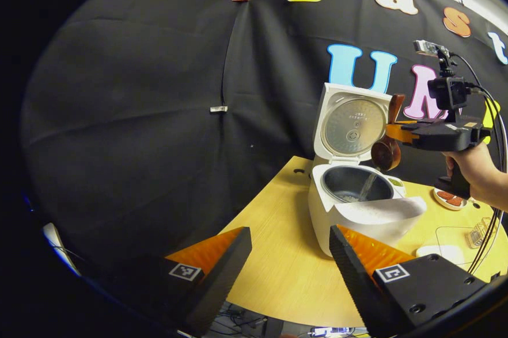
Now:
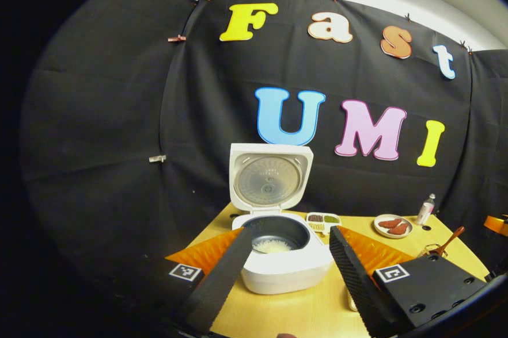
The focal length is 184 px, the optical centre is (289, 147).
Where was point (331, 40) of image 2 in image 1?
[398, 10]
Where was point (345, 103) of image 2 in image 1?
[415, 68]
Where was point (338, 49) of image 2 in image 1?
[406, 19]
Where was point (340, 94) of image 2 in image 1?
[411, 59]
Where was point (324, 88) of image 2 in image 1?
[396, 51]
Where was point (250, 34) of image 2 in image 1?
out of view
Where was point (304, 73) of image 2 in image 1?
[376, 35]
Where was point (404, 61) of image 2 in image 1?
[465, 40]
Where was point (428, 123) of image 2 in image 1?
[487, 101]
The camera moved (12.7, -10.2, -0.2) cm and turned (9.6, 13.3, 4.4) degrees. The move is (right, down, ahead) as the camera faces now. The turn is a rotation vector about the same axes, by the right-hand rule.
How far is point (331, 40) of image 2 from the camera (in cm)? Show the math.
Same point in image 1: (398, 10)
Lens distortion: too large to triangulate
Depth ≈ 75.9 cm
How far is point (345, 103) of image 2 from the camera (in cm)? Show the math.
Same point in image 1: (415, 68)
Lens distortion: too large to triangulate
Depth ≈ 81.0 cm
